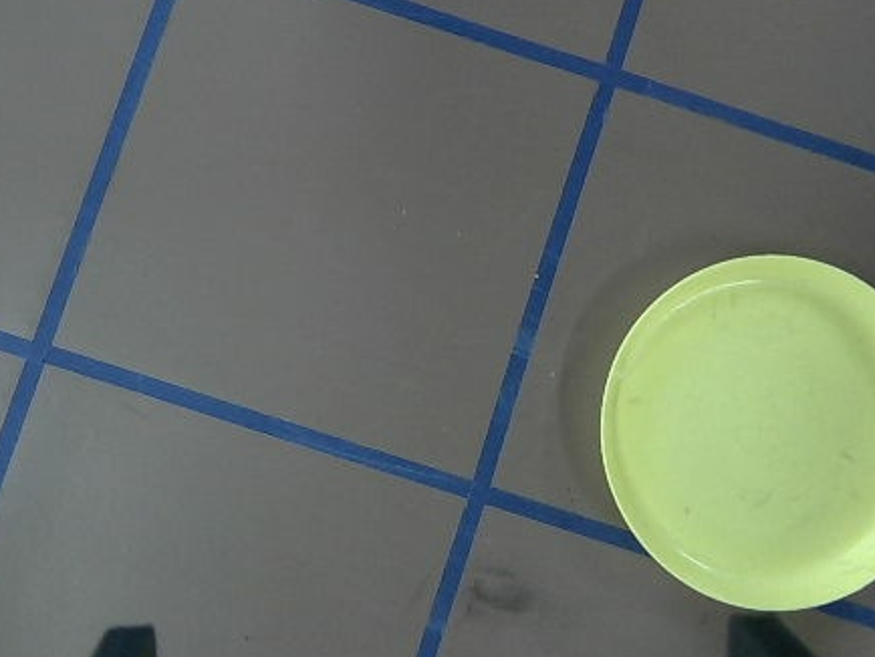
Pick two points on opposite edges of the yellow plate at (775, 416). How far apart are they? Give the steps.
Real size: about 18.4 cm
Edge pixels: (774, 256), (774, 609)
Size in pixels = 609 - 256 = 353 px
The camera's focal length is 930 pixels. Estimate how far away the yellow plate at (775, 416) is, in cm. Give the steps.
Depth = focal length * real size / size in pixels = 930 * 18.4 / 353 = 48.5 cm
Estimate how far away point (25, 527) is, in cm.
48.5
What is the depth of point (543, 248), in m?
0.502
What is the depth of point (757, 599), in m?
0.483
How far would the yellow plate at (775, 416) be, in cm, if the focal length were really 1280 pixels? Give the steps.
Depth = focal length * real size / size in pixels = 1280 * 18.4 / 353 = 66.7 cm
